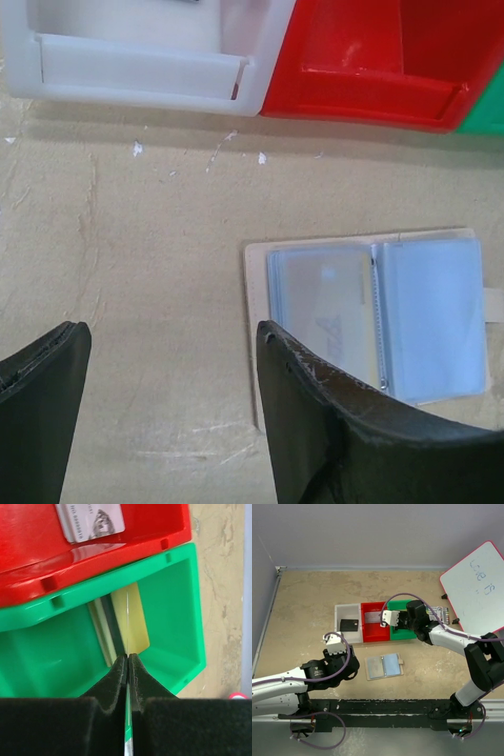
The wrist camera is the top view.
What's the approach-axis offset to the white bin near (141, 78) from the fingertips?
=> 0.117 meters.
Q: lateral offset of the white bin near (141, 78) from the end effector's fingertips.
=> 0.016 meters to the left.
how far in front of the tool tip is the tan card holder near (373, 315), along the approach
=> 0.068 meters.
Please say if the tan card holder near (373, 315) is on the left or right of the tool.
=> Right.
